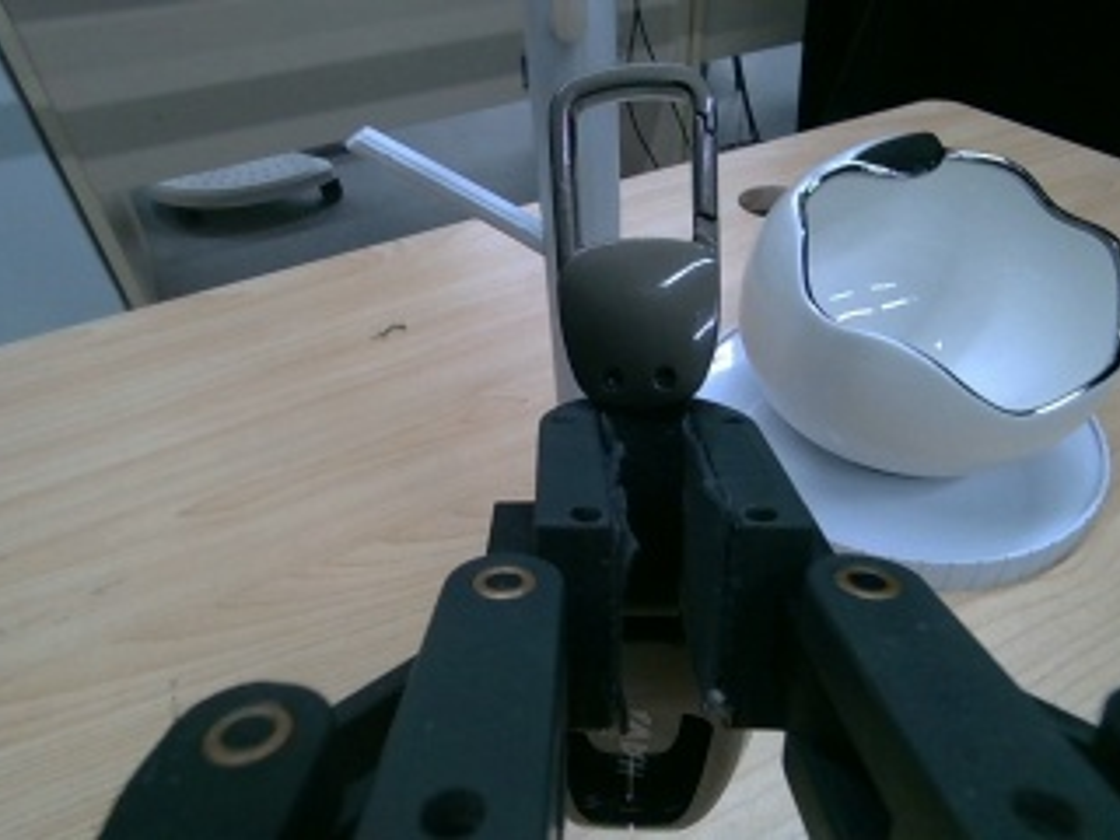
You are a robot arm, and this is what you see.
* **Euclidean distance the key fob at (638, 323) to the bowl at (943, 334) (centimeters):** 27
* **grip width for the bowl (centimeters):** 12
* **the key fob camera depth (centimeters):** 11
